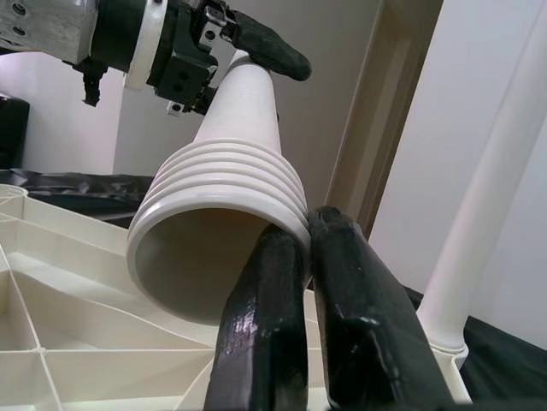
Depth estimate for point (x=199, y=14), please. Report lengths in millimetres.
208mm.

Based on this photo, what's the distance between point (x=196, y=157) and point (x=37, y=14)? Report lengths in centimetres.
15cm.

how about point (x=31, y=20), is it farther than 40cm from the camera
No.

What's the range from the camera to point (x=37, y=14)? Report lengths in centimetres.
17cm.

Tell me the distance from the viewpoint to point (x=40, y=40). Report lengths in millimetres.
182mm.

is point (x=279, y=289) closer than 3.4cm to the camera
No.

